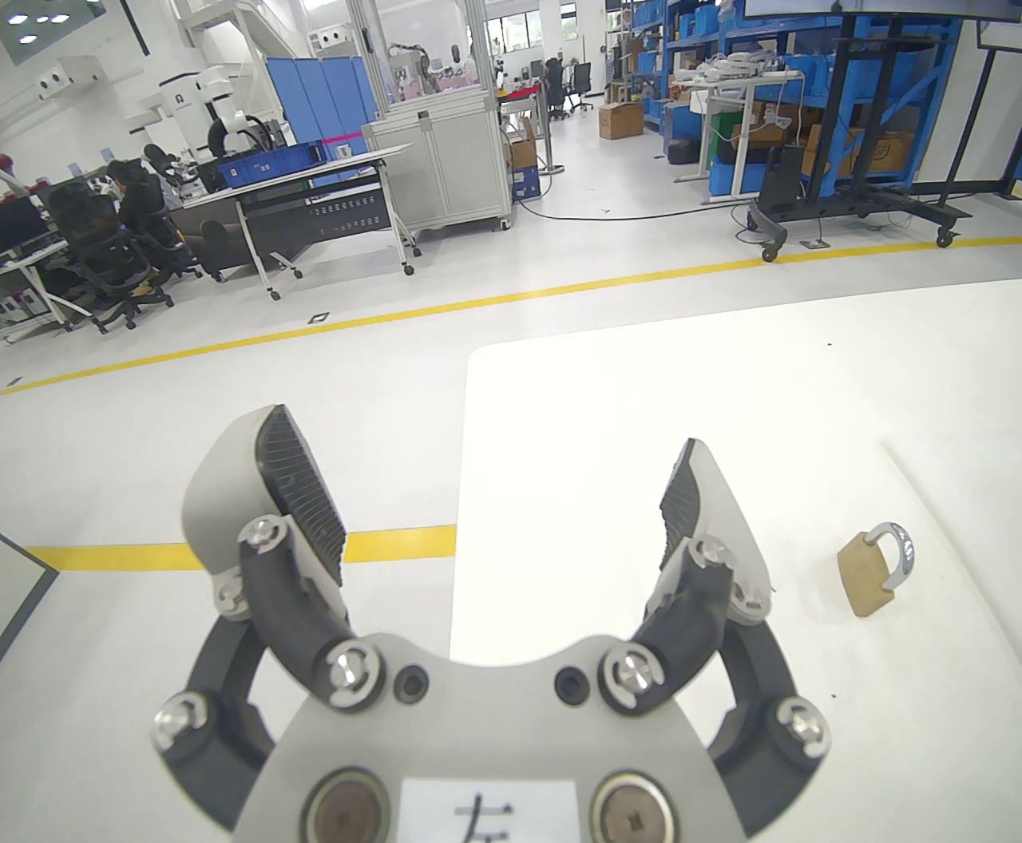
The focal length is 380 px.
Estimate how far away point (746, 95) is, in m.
2.394
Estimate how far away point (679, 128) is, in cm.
391.8
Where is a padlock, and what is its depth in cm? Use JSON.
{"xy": [867, 580], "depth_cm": 22.3}
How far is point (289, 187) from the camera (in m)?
2.600
